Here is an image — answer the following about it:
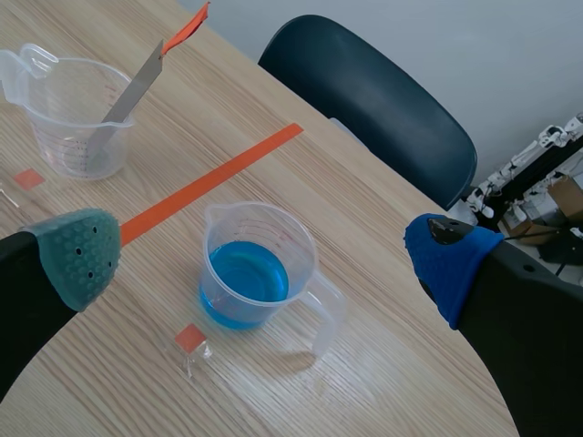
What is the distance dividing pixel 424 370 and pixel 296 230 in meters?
0.207

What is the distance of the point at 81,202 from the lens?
33.9 centimetres

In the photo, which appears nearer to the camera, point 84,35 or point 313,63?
point 84,35

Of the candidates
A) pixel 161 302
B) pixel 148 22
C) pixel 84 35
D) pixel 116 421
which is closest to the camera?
pixel 116 421

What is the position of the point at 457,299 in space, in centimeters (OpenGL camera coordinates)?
(4.3, -2.2, -9.5)

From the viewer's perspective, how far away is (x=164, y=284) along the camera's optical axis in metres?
0.323

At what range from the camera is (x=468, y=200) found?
1.725 m

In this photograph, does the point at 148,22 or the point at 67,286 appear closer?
the point at 67,286

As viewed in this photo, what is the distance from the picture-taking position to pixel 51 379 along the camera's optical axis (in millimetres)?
253

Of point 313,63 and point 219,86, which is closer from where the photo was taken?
point 219,86

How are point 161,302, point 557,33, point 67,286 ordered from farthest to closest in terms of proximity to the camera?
point 557,33 → point 161,302 → point 67,286

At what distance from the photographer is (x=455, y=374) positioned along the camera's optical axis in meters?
0.378

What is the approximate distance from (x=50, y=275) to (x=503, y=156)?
1.807m

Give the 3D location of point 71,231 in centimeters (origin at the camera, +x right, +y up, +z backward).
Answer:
(-5.6, -0.4, -8.7)

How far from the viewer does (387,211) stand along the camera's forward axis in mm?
491

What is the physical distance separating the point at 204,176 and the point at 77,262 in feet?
1.086

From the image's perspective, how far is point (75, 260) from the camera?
0.293 ft

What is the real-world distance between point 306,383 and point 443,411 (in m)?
0.146

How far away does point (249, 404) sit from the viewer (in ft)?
0.952

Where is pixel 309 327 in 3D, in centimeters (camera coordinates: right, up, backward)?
(1.2, -10.9, -35.0)

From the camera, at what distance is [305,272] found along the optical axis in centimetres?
29.9

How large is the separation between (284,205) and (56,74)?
0.852 feet

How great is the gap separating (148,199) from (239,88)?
0.249 m
